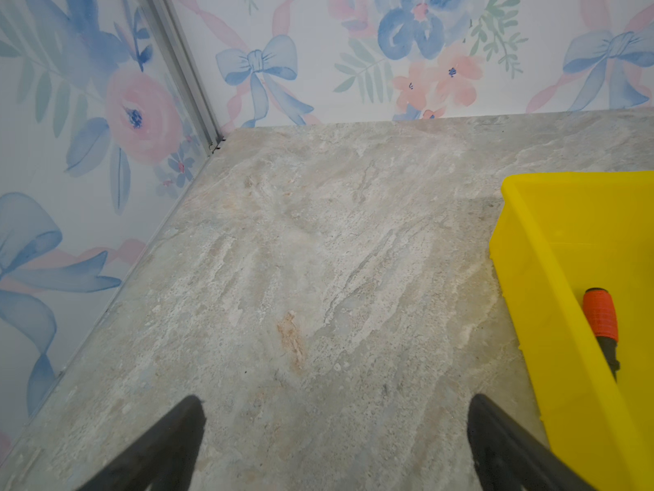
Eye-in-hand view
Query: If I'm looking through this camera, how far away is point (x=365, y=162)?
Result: 416 millimeters
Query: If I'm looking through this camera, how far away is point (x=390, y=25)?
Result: 424 millimeters
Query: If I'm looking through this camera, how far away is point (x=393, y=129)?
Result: 469 millimeters
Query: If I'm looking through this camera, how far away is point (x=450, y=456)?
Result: 175 millimeters
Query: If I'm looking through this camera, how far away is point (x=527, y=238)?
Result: 193 millimeters
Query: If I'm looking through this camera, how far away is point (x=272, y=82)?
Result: 502 millimeters
